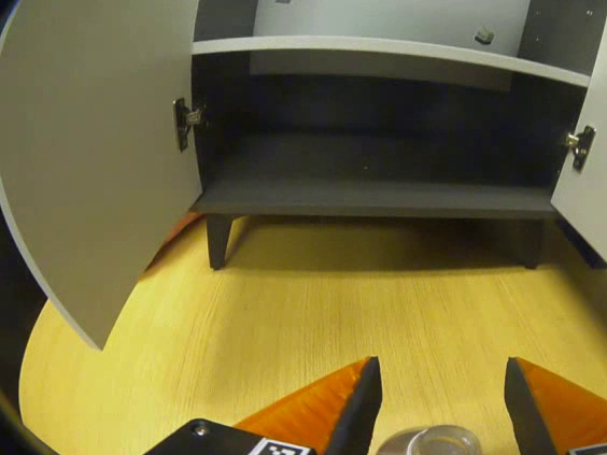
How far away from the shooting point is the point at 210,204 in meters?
0.39

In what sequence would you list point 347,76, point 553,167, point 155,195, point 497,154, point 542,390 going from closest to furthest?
1. point 542,390
2. point 155,195
3. point 553,167
4. point 497,154
5. point 347,76

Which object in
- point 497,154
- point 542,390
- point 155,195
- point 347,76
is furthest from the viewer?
point 347,76

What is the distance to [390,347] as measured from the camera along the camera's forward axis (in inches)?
13.58

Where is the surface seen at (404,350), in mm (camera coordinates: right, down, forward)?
(99, 152, 341)

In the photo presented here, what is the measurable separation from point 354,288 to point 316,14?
49.9 cm

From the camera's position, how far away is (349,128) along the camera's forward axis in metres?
0.59

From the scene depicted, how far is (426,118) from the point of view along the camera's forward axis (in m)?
0.56

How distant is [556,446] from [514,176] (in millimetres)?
444

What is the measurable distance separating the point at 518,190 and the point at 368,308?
0.843 ft

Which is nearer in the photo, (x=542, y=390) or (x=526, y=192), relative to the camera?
(x=542, y=390)

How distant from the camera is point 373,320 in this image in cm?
38.1

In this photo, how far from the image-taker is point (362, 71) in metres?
0.53

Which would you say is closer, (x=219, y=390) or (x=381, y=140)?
(x=219, y=390)

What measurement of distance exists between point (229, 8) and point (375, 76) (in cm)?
28.7

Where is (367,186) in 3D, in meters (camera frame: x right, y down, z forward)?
(0.075, -0.055, 0.403)

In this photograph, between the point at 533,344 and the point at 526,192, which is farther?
the point at 526,192

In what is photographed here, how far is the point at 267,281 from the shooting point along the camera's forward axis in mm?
454

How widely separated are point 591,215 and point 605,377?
222 millimetres

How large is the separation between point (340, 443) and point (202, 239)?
48.8 cm

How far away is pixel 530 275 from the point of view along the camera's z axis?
1.319ft

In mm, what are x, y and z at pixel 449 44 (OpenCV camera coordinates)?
(215, -357, 470)

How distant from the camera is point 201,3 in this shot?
0.30m
